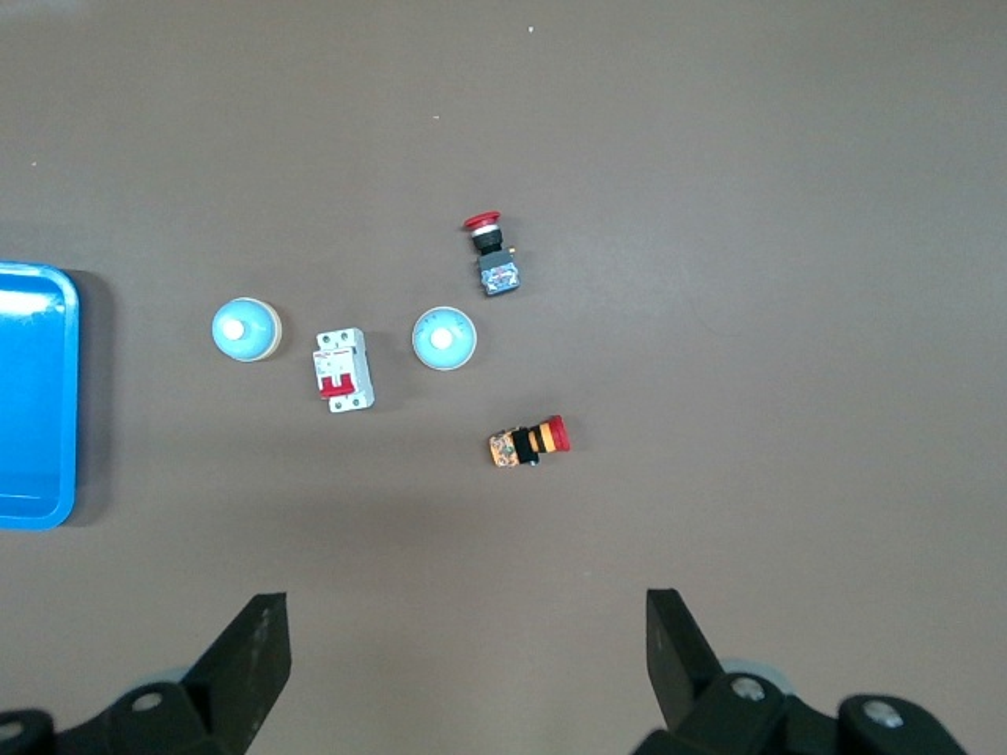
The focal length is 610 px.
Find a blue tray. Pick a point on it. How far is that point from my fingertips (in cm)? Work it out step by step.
Where the fingertips would meet: at (467, 601), depth ≈ 16.4 cm
Blue tray: at (62, 395), depth ≈ 61.9 cm
Forward = object depth − fingertip depth = 61.9 − 16.4 = 45.5 cm
Right of the fingertips ≈ -44.6 cm
Down from the fingertips ≈ -4.4 cm
Straight-line distance = √(forward² + right² + down²) = √(45.5² + (-44.6)² + (-4.4)²) = 63.9 cm
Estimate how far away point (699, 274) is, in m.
0.623
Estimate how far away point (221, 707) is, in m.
0.115
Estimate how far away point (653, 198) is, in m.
0.617
